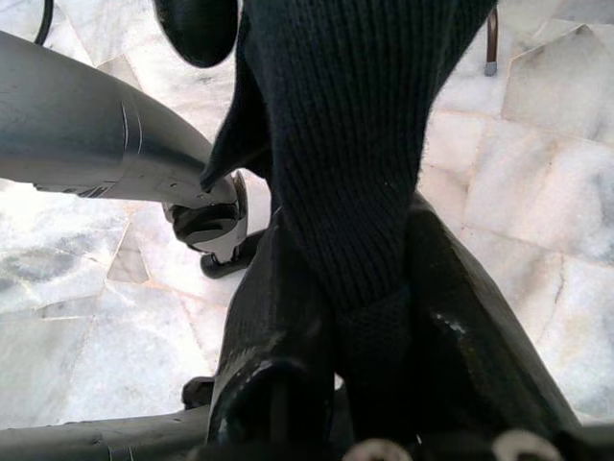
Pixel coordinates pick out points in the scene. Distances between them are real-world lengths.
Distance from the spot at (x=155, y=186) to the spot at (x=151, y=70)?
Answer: They're about 79cm apart.
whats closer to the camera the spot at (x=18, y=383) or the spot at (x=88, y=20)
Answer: Should be the spot at (x=18, y=383).
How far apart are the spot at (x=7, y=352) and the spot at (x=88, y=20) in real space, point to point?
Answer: About 86cm apart.
